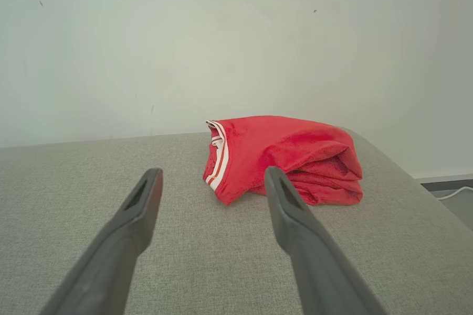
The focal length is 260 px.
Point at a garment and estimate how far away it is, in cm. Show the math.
Pixel: (291, 153)
Endpoints: (207, 160), (357, 160)
Span in pixels = 357 - 207 = 150 px
True span: about 19.4 cm
Depth = focal length * true span / span in pixels = 260 * 19.4 / 150 = 33.6 cm
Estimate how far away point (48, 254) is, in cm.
25.4
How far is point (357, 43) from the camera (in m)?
0.577
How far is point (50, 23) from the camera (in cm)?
51.6
